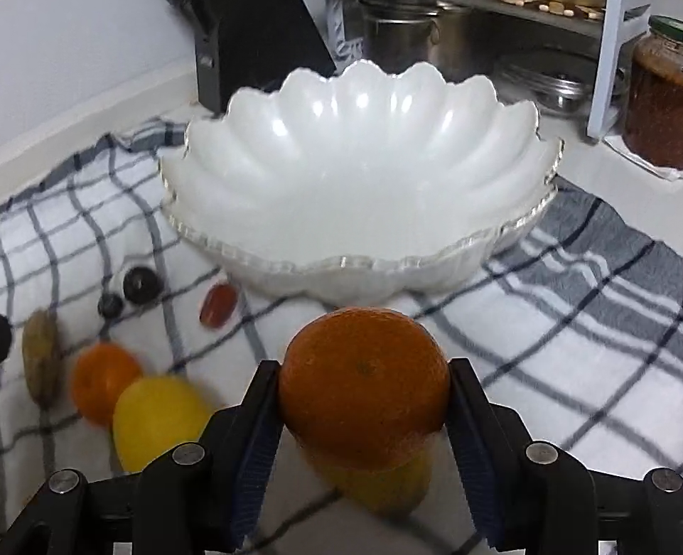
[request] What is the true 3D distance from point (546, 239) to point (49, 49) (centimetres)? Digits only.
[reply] 59.2
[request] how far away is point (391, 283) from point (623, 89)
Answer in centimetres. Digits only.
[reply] 36.0
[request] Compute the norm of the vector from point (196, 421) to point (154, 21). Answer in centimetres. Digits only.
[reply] 52.5
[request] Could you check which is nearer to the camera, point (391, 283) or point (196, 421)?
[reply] point (196, 421)
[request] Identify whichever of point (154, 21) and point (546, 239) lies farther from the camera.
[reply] point (154, 21)
